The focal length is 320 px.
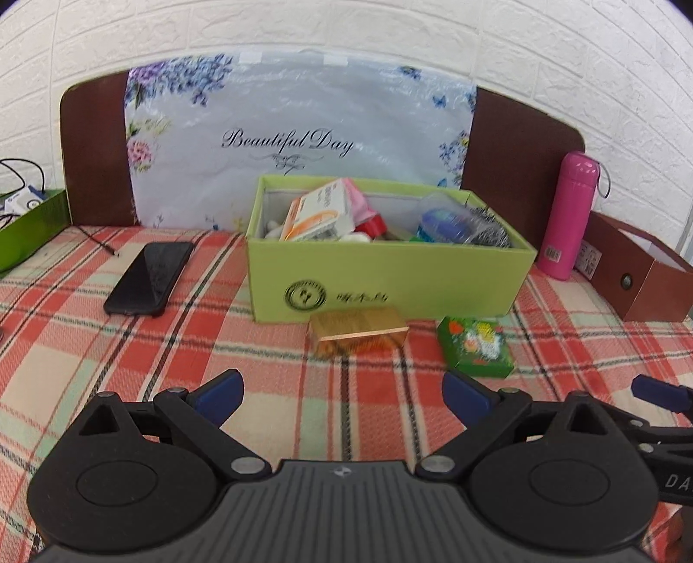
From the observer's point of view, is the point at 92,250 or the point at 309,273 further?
the point at 92,250

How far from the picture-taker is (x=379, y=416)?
0.22 meters

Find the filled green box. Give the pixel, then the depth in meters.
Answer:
[390,276], 0.274 meters

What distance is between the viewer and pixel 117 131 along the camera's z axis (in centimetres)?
34.4

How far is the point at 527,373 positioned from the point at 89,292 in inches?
18.80

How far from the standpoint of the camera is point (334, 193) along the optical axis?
1.029 feet

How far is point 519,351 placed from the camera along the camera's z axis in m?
0.30

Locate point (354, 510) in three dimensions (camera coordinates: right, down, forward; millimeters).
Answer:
(2, 39, 48)

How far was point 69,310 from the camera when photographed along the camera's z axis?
25.8 centimetres

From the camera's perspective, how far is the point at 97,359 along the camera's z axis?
22.1 centimetres

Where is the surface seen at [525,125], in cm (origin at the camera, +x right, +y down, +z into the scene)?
(26.0, -23.6, 35.6)

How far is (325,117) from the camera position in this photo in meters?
0.36

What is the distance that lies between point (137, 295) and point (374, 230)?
25.6 centimetres

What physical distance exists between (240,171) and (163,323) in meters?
0.23

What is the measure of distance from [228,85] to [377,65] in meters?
0.19

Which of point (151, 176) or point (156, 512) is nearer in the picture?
point (156, 512)

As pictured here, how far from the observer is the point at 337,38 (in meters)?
0.32
